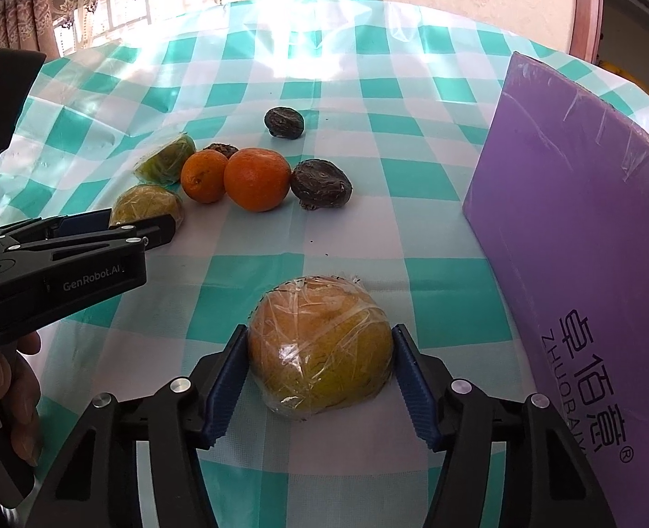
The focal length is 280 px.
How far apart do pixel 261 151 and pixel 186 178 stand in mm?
55

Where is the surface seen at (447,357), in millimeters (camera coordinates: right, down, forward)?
(59, 44, 120)

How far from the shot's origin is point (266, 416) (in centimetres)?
10.5

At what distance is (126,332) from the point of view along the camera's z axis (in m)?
0.13

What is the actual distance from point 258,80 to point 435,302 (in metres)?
0.41

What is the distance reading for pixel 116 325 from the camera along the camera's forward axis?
12.9 centimetres

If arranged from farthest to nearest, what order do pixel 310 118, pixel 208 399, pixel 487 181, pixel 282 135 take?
pixel 310 118 > pixel 282 135 > pixel 487 181 > pixel 208 399

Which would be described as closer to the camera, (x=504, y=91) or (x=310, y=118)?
(x=504, y=91)

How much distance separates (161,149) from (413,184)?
0.657 feet

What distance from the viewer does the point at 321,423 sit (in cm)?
10.4

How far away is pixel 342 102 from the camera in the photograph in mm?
323

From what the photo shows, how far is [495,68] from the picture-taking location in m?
0.31

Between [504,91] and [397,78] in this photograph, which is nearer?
[504,91]

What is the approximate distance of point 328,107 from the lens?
1.024 ft

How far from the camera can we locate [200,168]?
167mm

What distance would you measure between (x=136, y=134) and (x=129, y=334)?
0.33 m

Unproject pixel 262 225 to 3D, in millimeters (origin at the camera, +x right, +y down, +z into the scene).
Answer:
(-40, -25, 176)
